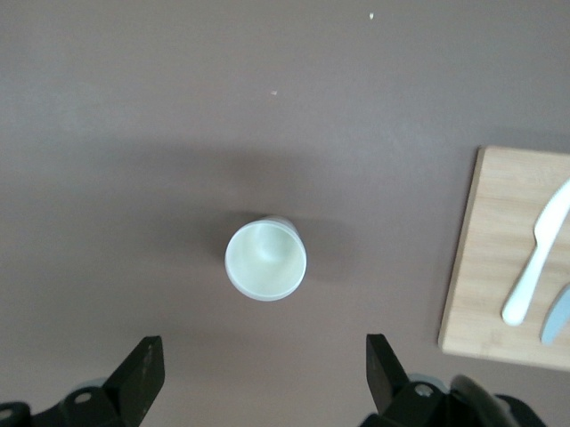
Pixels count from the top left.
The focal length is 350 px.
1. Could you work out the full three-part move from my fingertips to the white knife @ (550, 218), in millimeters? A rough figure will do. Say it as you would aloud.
two hundred eighty-nine millimetres to the right, thirty-three millimetres up and one hundred ninety-seven millimetres forward
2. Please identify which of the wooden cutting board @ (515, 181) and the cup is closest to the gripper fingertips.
the cup
